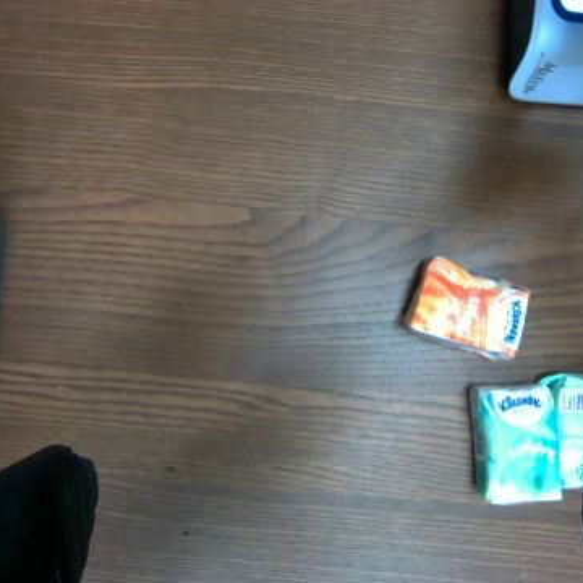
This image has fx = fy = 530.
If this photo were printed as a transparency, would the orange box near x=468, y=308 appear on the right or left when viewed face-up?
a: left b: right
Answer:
b: right
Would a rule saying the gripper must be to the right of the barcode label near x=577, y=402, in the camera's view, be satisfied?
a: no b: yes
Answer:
a: no
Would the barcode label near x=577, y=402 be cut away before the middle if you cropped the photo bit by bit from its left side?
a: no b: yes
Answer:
a: no
